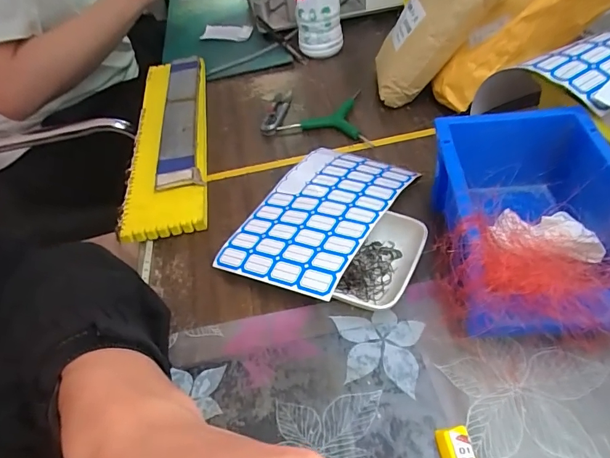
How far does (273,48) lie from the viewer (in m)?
0.68

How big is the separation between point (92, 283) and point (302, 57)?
49.9 cm

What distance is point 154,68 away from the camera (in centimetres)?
64.9

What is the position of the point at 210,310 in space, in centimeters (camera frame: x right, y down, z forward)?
(-7.9, 6.9, 35.6)

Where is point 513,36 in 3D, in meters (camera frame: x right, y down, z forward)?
(0.215, -0.198, 0.435)

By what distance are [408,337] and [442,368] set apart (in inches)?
1.25

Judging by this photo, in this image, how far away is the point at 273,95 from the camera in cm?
59.7

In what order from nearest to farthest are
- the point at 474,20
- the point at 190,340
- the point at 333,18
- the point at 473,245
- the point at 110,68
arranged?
the point at 473,245
the point at 190,340
the point at 474,20
the point at 333,18
the point at 110,68

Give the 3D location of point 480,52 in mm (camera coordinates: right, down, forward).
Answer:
(187, -188, 450)

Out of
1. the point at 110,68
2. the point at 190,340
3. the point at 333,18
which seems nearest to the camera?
the point at 190,340

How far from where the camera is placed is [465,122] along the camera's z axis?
0.36m

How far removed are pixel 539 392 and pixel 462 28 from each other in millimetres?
369

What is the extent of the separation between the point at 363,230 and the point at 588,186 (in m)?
0.17

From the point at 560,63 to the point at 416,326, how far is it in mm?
267

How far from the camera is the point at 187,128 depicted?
0.51 meters

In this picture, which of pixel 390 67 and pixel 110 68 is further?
pixel 110 68

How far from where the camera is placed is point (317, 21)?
61.9 centimetres

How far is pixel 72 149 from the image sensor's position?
82.3 centimetres

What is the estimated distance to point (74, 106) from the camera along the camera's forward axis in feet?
2.57

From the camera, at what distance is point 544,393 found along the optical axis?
0.893ft

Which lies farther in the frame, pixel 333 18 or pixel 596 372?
pixel 333 18

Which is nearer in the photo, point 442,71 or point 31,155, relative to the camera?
point 442,71

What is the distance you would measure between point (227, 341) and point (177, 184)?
191 millimetres
